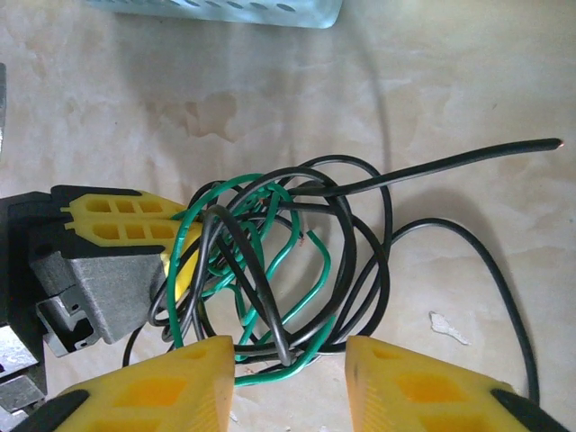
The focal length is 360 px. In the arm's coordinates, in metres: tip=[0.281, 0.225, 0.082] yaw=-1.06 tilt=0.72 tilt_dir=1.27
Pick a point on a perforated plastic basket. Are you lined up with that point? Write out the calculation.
Perforated plastic basket: at (317, 13)
Spot straight below the gripper: (370, 309)
Gap right in the image ≈ -0.016 m
Gap up in the image ≈ 0.127 m
Image right, in the arm's axes = (cos(yaw), sin(yaw)) = (cos(-1.06), sin(-1.06)) = (0.489, -0.872)
Image up, in the arm's axes = (-sin(yaw), cos(yaw)) = (0.872, 0.489)
Move = gap right · image right + gap up · image up = -0.016 · (0.489, -0.872) + 0.127 · (0.872, 0.489) = (0.103, 0.076) m
Target = tip + move = (0.281, 0.225) + (0.103, 0.076) = (0.384, 0.301) m
Distance to move = √(0.103² + 0.076²) = 0.128 m
Lined up (within 0.02 m)? 0.128 ≥ 0.02, so no
